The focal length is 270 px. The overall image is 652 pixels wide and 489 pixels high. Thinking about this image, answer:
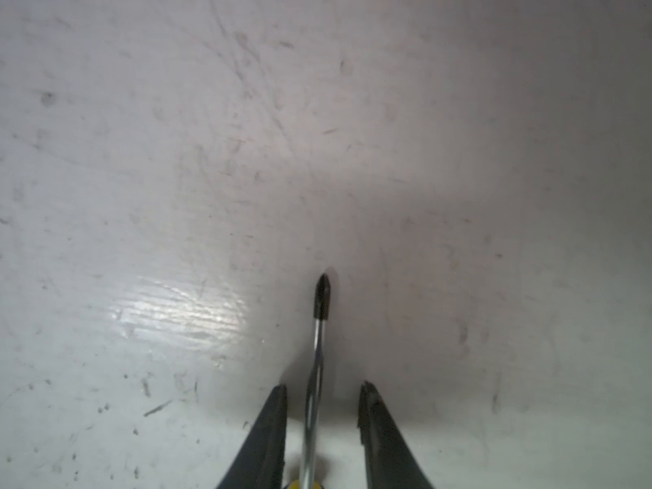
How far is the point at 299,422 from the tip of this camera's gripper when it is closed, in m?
0.015

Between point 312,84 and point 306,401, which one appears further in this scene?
point 306,401

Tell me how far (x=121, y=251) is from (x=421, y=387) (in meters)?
0.108

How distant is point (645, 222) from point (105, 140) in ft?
0.546

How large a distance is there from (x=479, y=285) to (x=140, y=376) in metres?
0.118

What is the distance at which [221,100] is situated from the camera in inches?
2.97

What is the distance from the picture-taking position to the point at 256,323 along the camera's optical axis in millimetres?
91

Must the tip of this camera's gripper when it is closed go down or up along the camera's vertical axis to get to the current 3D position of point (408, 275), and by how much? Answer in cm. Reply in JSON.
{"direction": "up", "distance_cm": 4.0}

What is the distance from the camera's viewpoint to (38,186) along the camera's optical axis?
7.8 cm

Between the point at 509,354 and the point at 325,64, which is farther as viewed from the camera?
the point at 509,354

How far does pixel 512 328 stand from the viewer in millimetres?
95

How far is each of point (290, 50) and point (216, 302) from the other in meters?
0.073

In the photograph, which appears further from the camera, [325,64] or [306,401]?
[306,401]

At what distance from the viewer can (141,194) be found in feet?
0.262

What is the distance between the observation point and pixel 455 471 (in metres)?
0.108

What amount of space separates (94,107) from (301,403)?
0.351ft

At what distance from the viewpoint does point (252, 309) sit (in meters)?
0.090

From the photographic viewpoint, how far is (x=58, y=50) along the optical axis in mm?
71

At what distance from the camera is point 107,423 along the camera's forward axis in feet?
0.319

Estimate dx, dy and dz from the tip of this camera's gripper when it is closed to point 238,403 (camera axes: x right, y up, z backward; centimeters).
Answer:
(-2.9, -0.4, -0.3)

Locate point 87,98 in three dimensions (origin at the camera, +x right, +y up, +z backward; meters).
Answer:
(-0.065, 0.038, -0.074)

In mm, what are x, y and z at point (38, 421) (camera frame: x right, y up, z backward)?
(-101, -58, -96)

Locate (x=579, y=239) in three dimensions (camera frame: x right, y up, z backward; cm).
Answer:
(8.2, 0.2, -8.9)

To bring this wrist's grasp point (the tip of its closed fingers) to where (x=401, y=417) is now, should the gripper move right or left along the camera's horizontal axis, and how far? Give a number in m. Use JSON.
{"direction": "right", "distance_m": 0.029}

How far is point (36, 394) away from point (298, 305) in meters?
0.095
